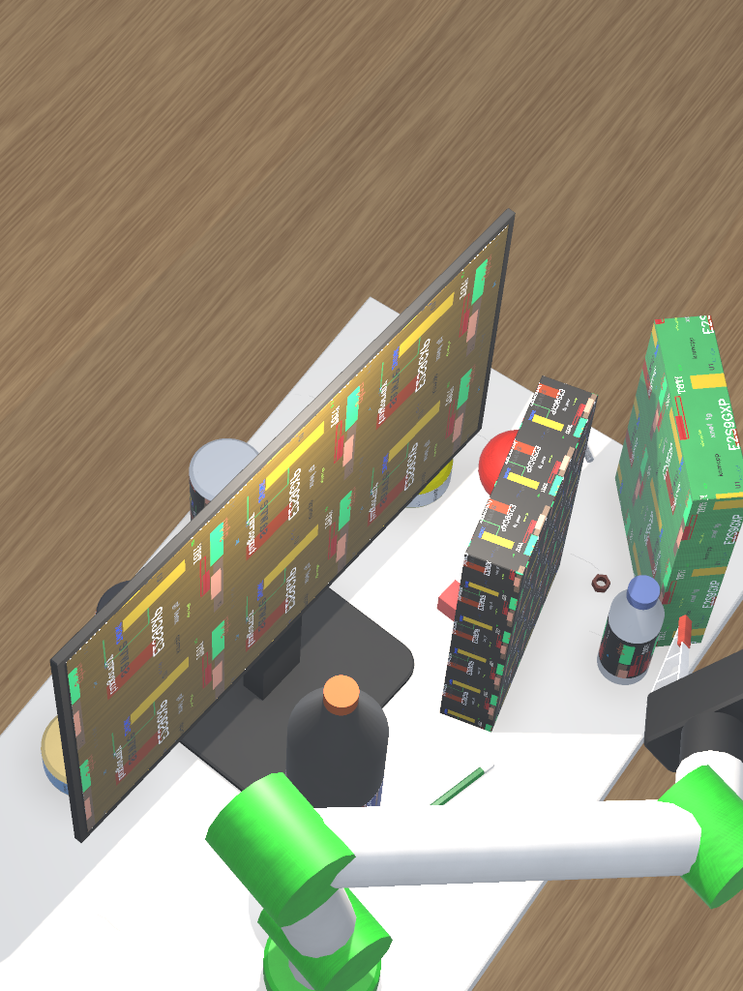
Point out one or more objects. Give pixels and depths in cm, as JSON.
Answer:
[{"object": "monitor", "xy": [281, 561], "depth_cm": 223.5}]

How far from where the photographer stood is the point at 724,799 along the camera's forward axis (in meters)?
2.13

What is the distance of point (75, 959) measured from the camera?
2.35 m

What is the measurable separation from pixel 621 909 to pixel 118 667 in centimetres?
122.9

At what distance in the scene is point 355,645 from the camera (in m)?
2.51

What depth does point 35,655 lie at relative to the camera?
3256mm

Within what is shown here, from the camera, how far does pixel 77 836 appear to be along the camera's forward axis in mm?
2247

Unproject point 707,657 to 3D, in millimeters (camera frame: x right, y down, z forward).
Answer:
(432, 208, 3298)

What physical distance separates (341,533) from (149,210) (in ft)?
4.56

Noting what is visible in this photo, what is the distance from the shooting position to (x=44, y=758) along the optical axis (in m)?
2.41

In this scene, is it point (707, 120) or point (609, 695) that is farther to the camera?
point (707, 120)

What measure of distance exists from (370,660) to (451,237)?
1234 millimetres

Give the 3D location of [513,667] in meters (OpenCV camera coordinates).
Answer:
(0.136, 0.164, 2.456)

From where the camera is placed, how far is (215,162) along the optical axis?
366.2 cm

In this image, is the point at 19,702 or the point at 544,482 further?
the point at 19,702

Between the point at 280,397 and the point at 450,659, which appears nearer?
the point at 450,659

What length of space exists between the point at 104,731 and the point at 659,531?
1.988 feet

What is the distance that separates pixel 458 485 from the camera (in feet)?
8.59
